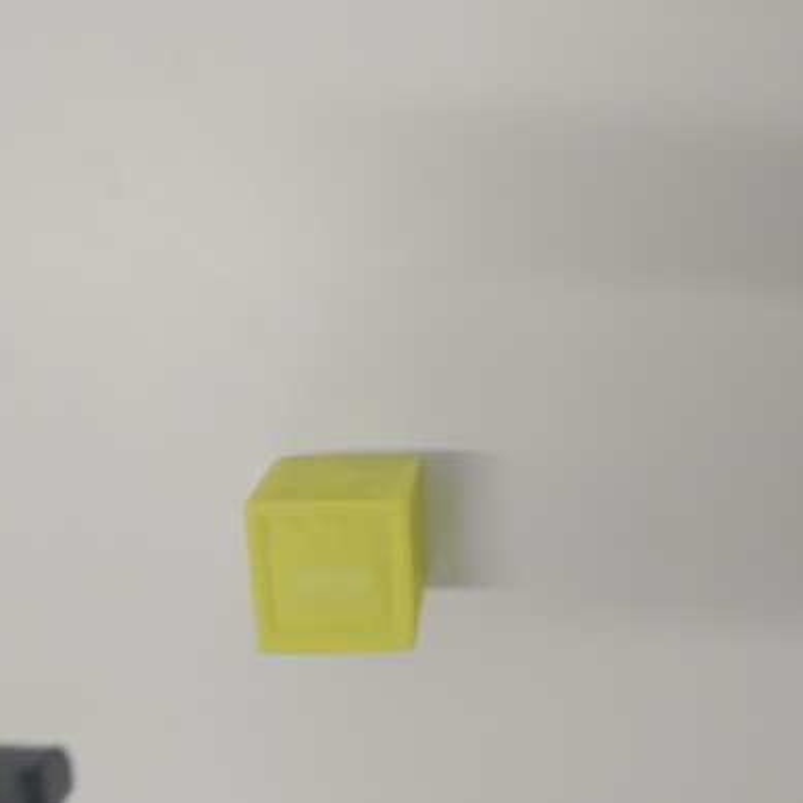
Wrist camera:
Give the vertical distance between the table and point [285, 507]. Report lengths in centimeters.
It's 5.3 centimetres up.

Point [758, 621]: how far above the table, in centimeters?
It's 0.0 centimetres up.

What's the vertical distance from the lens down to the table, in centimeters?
The camera is at 38.3 centimetres.

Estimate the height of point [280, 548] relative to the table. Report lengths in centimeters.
It's 5.4 centimetres up.

